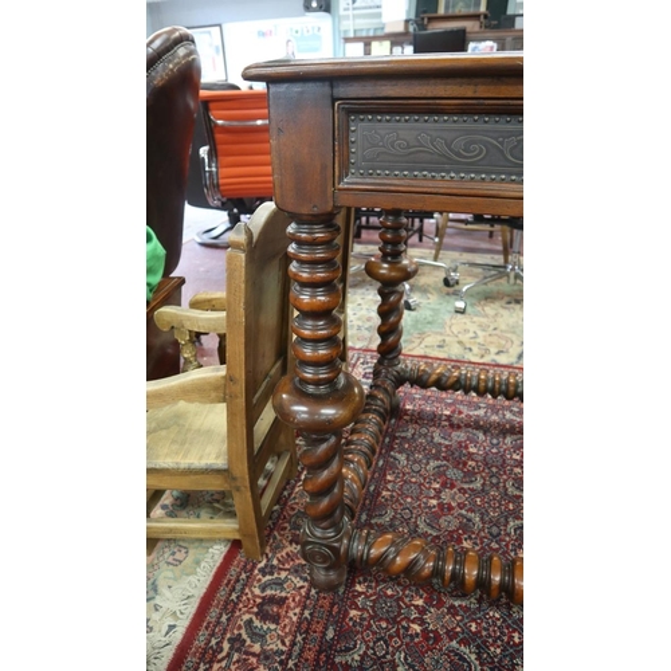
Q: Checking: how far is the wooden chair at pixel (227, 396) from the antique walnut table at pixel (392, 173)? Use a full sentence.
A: A straight line from the wooden chair at pixel (227, 396) to the antique walnut table at pixel (392, 173) would be 0.48 m long.
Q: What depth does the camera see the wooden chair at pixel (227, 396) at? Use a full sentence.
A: From the look of it, the wooden chair at pixel (227, 396) is 1.31 m from the camera.
